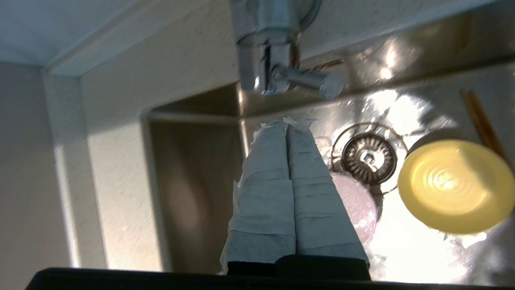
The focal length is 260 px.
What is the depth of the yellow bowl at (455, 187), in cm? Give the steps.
Real span ≈ 12.6 cm
Opposite edges: (454, 234), (458, 140)
Span in the image = √((458 - 454)² + (234 - 140)²) = 94 px
Depth = focal length × real span / span in the image = 260 × 12.6 / 94 = 34.9 cm
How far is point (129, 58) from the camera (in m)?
0.367
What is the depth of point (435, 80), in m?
0.353
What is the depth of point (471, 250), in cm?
34.7
